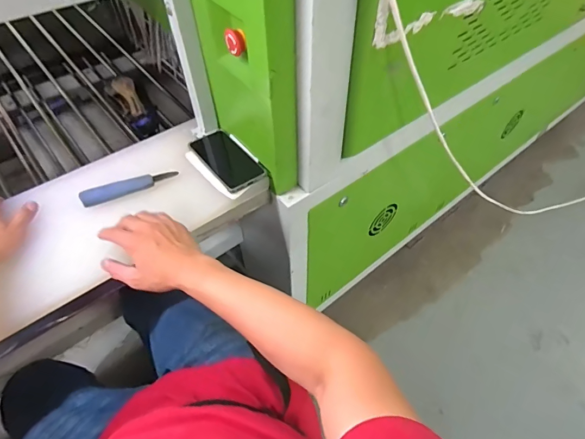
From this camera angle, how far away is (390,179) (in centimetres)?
105.3

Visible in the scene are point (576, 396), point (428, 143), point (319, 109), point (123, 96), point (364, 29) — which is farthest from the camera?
point (576, 396)

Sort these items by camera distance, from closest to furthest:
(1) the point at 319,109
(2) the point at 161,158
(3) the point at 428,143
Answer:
(1) the point at 319,109
(2) the point at 161,158
(3) the point at 428,143

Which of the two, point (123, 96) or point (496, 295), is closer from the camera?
point (123, 96)

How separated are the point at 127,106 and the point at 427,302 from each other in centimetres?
111.7

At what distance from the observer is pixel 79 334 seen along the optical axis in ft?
2.931

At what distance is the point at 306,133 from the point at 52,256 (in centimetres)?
43.3

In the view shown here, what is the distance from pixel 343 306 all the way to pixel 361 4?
94.1 cm

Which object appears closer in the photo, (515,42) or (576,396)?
(515,42)

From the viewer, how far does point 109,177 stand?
0.718 meters

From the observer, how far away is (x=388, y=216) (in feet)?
3.454

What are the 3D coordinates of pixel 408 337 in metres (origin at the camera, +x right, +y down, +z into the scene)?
(0.396, 0.398, 1.262)

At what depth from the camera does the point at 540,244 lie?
1.407 m

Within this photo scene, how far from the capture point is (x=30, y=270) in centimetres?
60.0

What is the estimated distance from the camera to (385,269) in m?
1.358

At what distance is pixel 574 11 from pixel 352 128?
2.407ft

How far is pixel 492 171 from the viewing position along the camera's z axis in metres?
1.471

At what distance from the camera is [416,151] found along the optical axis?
103.4cm

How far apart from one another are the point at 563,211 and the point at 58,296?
1.621 meters

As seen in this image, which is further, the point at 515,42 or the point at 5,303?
the point at 515,42

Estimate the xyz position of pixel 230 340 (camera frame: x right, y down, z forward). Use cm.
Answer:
(-9.8, 19.6, 63.3)

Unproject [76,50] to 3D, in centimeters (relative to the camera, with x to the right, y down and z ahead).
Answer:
(-64.7, -51.2, 123.7)

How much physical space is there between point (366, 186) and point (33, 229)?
74.0 cm
